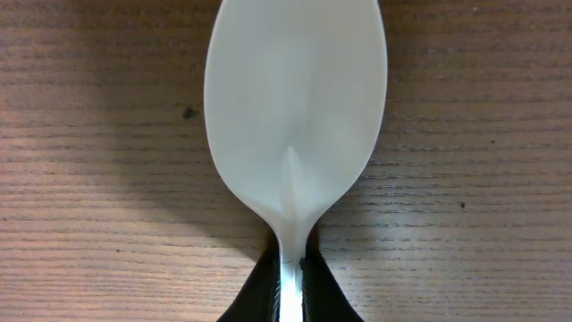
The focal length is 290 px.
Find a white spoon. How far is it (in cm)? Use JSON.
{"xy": [297, 74], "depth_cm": 6.8}
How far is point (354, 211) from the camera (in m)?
0.09
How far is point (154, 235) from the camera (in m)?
0.09
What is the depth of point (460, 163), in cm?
7.7
